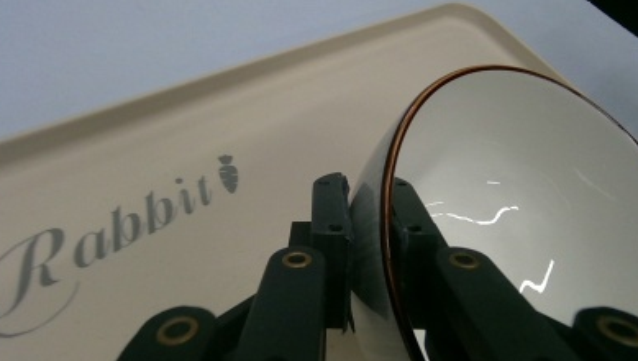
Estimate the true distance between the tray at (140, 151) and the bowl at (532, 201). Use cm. 16.3 cm
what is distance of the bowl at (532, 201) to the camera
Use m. 0.133 m
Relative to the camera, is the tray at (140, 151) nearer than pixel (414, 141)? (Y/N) N
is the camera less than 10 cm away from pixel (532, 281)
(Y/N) N
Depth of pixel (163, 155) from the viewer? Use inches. 6.3 in
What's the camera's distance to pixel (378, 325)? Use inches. 2.9 in
